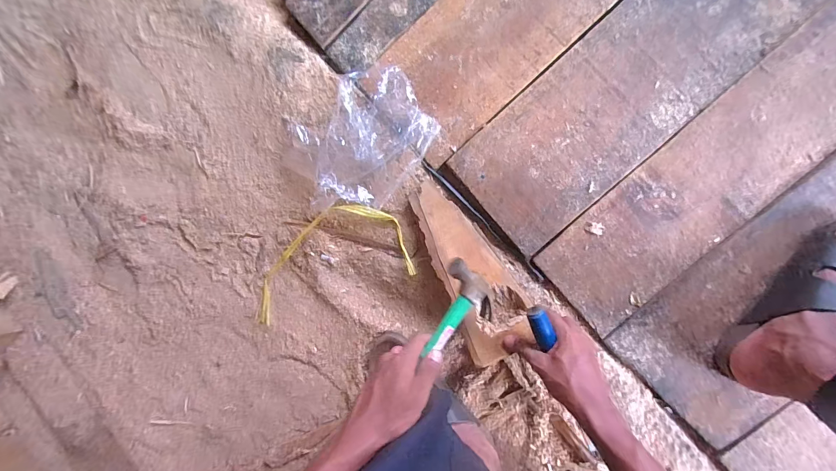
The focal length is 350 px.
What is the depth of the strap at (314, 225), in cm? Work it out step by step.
Edges: (257, 315), (413, 261)
True size: about 26.2 cm
Size in pixels = sqrt((413 - 257)^2 + (315 - 261)^2) = 165 px
Depth = focal length * true size / size in pixels = 350 * 26.2 / 165 = 55.6 cm
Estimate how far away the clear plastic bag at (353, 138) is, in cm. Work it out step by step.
Edges: (291, 170), (404, 72)
True size: about 22.5 cm
Size in pixels = sqrt((404 - 291)^2 + (170 - 72)^2) = 150 px
Depth = focal length * true size / size in pixels = 350 * 22.5 / 150 = 52.5 cm
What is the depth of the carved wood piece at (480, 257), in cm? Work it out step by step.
Edges: (428, 180), (504, 358)
True size: about 27.6 cm
Size in pixels = sqrt((504 - 428)^2 + (358 - 180)^2) = 194 px
Depth = focal length * true size / size in pixels = 350 * 27.6 / 194 = 49.8 cm
